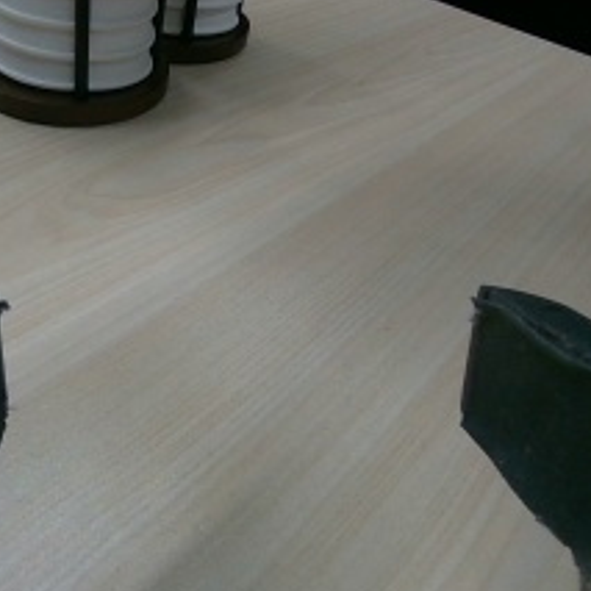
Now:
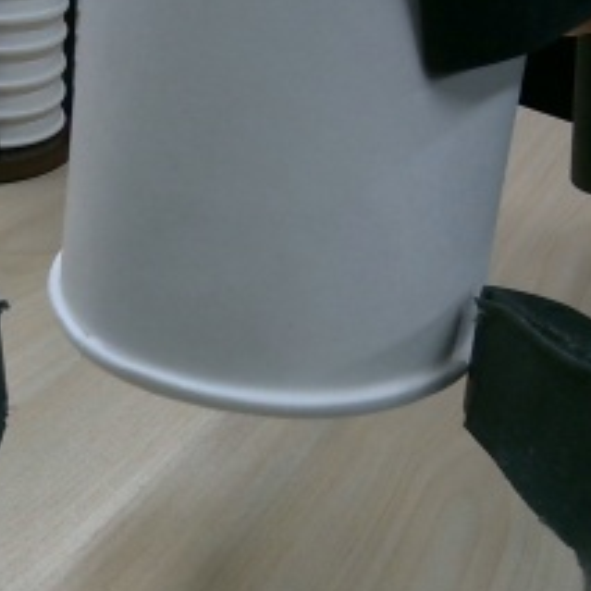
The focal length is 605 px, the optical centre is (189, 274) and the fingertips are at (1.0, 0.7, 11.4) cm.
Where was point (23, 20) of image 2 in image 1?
out of view
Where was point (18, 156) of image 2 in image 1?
[106, 100]
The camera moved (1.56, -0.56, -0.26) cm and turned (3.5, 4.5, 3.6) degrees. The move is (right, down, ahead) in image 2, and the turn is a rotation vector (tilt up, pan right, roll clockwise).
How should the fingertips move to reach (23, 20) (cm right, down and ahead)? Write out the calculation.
In image 1: out of view, so can't triangulate
Depth by eye: about 26.3 cm
Right of the camera = (x - centre x) * depth / focal length = (23 - 189) * 26.3 / 605 = -7.2 cm
Down from the camera = (y - centre y) * depth / focal length = (20 - 274) * 26.3 / 605 = -11.0 cm
Offset = (right, down, depth) - fingertips = (-7.2, -11.0, 26.3) - (1.0, 0.7, 11.4) = (-8.2, -11.7, 14.9) cm
Would the fingertips close on that exact spot? no
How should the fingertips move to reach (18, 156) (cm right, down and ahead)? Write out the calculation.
In image 1: (106, 100)
Lens distortion: small
Without the rotation = (106, 100) rotated by (-3.5, -4.5, -3.6) degrees = (49, 144)
Parallax in x = 49 - 18 = 31 px
Pixels from centre = 49 - 189 = -140 px
Depth = (focal length * move right - pixels from centre * move ahead) / parallax = (605 * 1.56 - (-140) * (-0.26)) / 31 = (943.8 - 36.4) / 31 = 907.4 / 31 = 29.3 cm
Right of the camera = (x - centre x) * depth / focal length = (18 - 189) * 29.3 / 605 = -8.3 cm
Down from the camera = (y - centre y) * depth / focal length = (156 - 274) * 29.3 / 605 = -5.7 cm
Offset = (right, down, depth) - fingertips = (-8.3, -5.7, 29.3) - (1.0, 0.7, 11.4) = (-9.3, -6.4, 17.9) cm
Would the fingertips close on that exact spot? no
